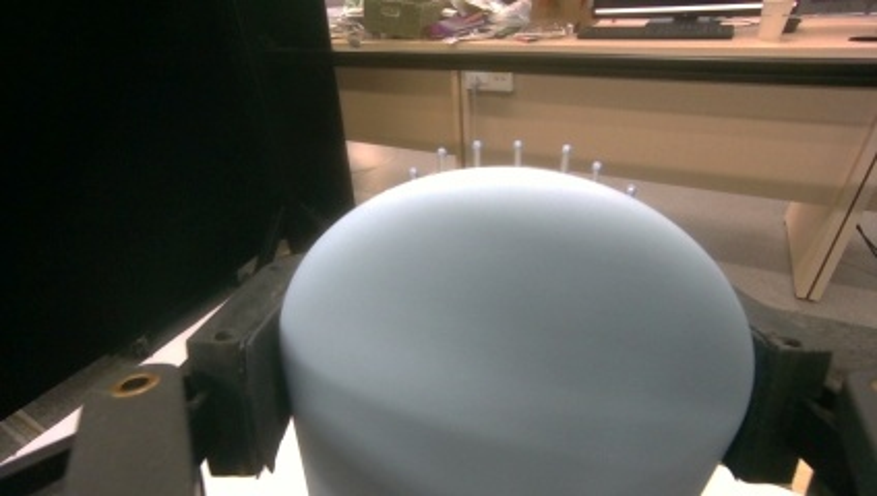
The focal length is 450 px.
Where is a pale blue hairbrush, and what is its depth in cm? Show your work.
Location: (518, 342)
Opposite edges: (282, 331), (749, 331)
Span in the image = 749 - 282 = 467 px
Real span: about 7.4 cm
Depth = focal length * real span / span in the image = 450 * 7.4 / 467 = 7.1 cm
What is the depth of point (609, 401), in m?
0.07
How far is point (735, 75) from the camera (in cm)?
81.8
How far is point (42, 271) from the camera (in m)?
1.08
